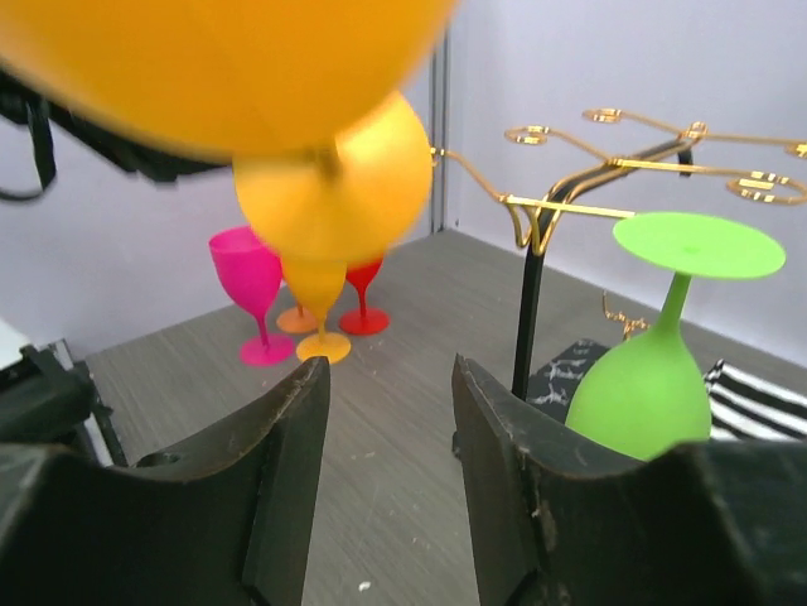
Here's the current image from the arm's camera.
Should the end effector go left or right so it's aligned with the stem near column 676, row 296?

Right

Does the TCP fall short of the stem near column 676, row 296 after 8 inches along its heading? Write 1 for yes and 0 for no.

0

